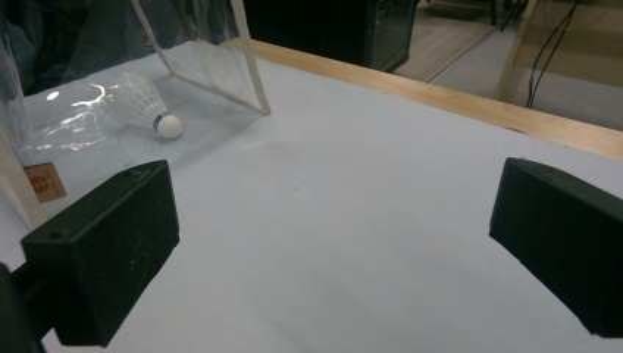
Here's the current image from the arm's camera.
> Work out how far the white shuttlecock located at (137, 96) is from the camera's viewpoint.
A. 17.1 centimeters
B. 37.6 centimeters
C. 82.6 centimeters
B
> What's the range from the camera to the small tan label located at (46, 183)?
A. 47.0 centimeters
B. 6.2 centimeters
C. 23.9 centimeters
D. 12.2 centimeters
C
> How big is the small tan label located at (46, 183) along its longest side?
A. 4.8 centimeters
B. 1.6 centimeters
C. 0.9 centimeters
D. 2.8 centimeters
D
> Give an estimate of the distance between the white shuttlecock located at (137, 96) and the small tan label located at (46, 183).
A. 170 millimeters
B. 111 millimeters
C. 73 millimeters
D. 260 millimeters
A
